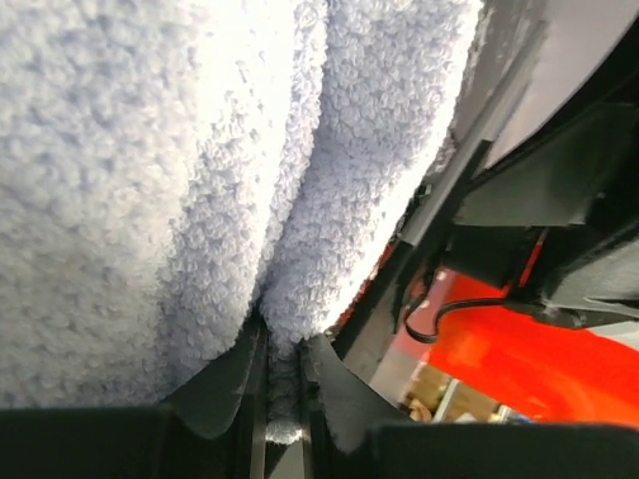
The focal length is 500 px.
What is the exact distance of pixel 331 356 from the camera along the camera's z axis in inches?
4.14

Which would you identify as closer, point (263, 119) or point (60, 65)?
point (60, 65)

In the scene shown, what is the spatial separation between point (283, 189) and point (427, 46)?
0.159 ft

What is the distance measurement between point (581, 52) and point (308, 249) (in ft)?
1.933

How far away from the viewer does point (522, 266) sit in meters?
0.402

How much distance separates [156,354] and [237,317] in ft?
0.069

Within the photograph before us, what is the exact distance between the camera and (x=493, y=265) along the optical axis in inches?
16.19

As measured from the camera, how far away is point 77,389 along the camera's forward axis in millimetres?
88

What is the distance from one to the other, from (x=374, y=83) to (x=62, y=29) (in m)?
0.077

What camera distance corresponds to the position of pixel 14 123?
2.46 inches

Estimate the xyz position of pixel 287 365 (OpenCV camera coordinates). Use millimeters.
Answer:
(-9, 34, 131)

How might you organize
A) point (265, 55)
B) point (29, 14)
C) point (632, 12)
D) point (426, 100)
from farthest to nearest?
point (632, 12) > point (426, 100) > point (265, 55) > point (29, 14)

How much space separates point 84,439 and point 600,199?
233 mm

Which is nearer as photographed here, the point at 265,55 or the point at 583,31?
the point at 265,55

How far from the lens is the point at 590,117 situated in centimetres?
19.2

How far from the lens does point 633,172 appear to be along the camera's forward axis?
0.207m

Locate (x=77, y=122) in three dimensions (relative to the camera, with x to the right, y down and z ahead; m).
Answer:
(-0.035, -0.017, 0.069)

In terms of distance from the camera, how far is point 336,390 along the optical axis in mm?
86

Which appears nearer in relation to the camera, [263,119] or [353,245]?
[263,119]

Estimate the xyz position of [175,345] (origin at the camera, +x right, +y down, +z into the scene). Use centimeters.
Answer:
(-3.2, 2.4, 10.7)

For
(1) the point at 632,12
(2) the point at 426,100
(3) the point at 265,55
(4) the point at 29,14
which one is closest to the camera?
(4) the point at 29,14

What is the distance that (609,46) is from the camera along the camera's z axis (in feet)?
1.881

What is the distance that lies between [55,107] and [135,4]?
1.9 centimetres
